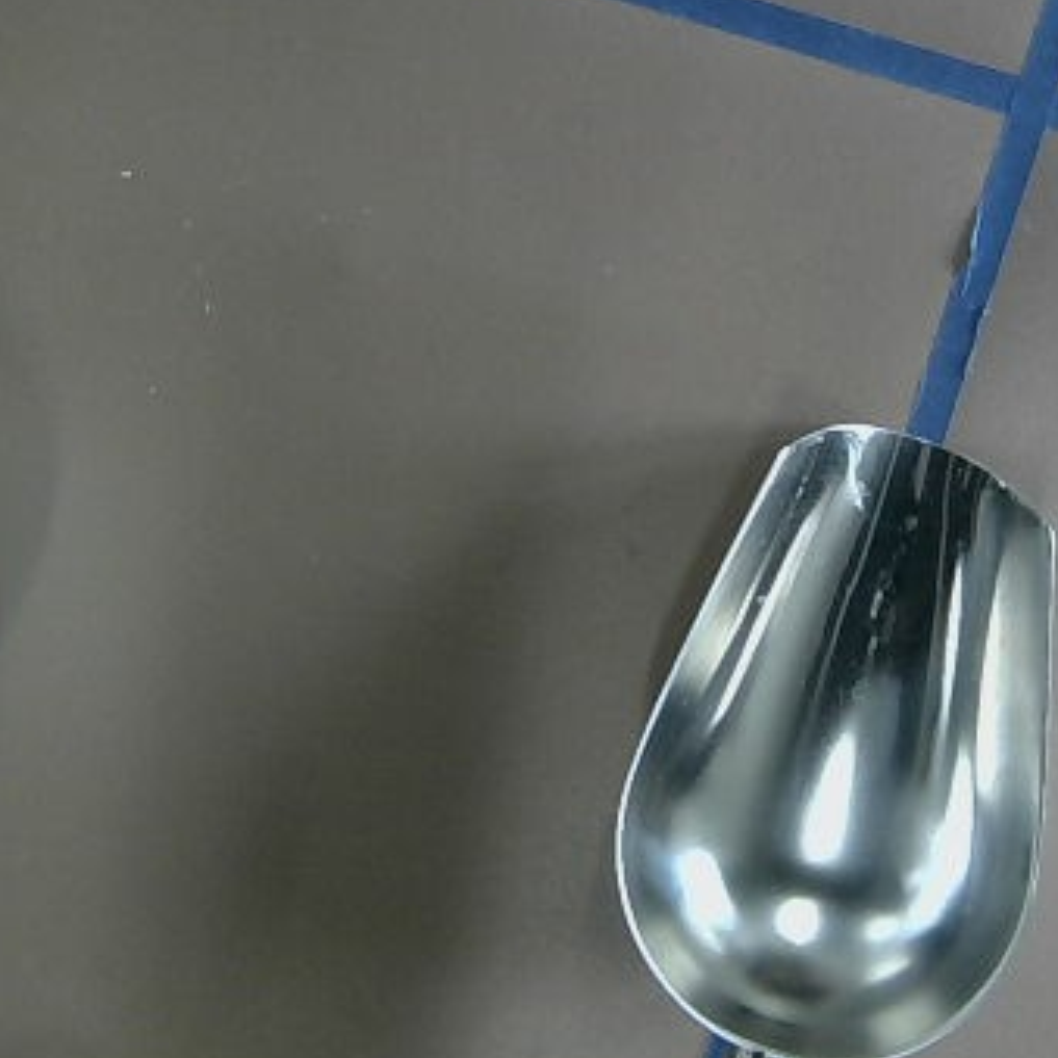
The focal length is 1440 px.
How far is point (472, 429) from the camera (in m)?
0.370
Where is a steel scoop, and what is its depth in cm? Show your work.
Position in the image: (831, 800)
Opposite edges: (621, 804), (1039, 830)
Size in pixels = √((1039 - 621)² + (830 - 804)²) = 419 px
Physical size ≈ 10.4 cm
Distance from the camera = focal length × physical size / size in pixels = 1440 × 10.4 / 419 = 35.7 cm
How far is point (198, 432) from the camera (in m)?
0.372
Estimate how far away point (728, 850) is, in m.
0.353
